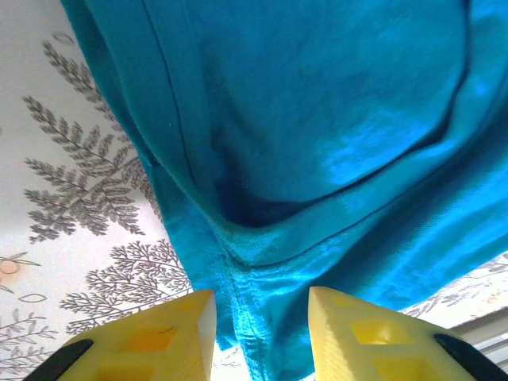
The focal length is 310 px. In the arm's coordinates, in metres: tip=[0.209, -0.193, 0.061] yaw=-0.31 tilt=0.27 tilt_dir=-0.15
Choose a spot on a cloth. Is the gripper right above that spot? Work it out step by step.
Cloth: pixel (320, 140)
Spot straight below the gripper: (243, 253)
Gap right in the image: about 0.031 m
Gap up in the image: about 0.039 m
Image right, in the arm's axes = (cos(yaw), sin(yaw)) = (cos(-0.31), sin(-0.31)) = (0.952, -0.305)
Image up, in the arm's axes = (-sin(yaw), cos(yaw)) = (0.305, 0.952)
Move = gap right * image right + gap up * image up = 0.031 * (0.952, -0.305) + 0.039 * (0.305, 0.952) = (0.041, 0.028) m
Goal = tip + move = (0.209, -0.193) + (0.041, 0.028) = (0.250, -0.165) m
Length of the move = sqrt(0.041^2 + 0.028^2) = 0.050 m
Lined up (within 0.02 m)? 0.050 >= 0.02, so no
